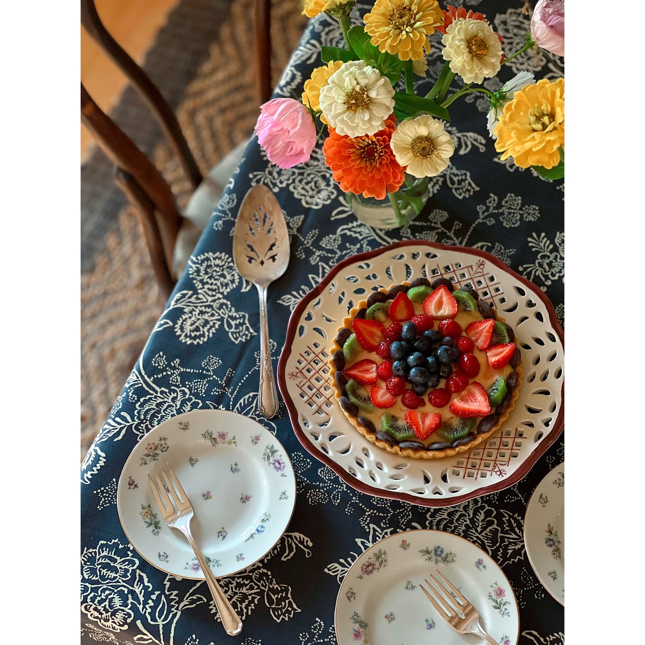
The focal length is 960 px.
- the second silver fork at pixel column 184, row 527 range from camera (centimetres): 95.1
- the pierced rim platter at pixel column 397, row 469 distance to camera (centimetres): 96.5
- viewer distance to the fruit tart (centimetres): 97.7
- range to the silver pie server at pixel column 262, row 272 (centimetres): 109.9
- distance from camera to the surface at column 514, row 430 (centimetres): 97.6
